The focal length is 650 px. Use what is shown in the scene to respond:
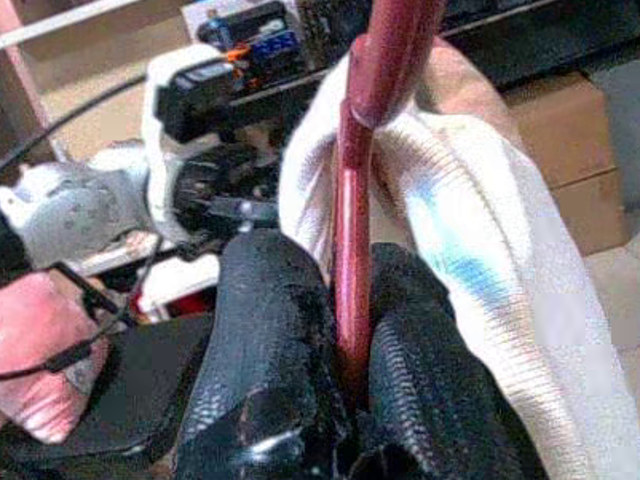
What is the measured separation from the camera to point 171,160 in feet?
1.224

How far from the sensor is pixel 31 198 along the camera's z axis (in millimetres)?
372

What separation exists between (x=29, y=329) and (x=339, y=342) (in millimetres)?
1005

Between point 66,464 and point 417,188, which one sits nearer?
point 417,188

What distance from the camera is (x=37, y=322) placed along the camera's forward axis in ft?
3.187

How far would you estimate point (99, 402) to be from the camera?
1025mm

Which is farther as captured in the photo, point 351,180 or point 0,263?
point 0,263

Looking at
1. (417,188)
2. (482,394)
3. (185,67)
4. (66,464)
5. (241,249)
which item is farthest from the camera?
(66,464)

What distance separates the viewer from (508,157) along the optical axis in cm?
14.2

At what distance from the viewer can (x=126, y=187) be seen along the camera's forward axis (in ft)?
1.308

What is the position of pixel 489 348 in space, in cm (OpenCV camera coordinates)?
(2.7, 1.7, 10.6)

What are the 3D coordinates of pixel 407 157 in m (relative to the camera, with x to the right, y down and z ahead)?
(0.015, -0.014, 0.109)

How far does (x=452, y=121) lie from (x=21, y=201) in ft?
1.022

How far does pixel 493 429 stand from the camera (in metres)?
0.063

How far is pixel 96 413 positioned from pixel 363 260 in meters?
1.035

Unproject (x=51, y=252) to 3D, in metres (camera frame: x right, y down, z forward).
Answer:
(-0.165, 0.008, 0.384)

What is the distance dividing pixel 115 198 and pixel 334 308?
0.348 m

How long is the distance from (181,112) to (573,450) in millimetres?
299

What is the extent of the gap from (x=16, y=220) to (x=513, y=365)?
1.108 ft

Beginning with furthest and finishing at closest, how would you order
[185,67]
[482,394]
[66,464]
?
[66,464], [185,67], [482,394]

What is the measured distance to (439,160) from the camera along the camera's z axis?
108 mm

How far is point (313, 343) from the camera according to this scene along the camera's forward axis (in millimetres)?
67
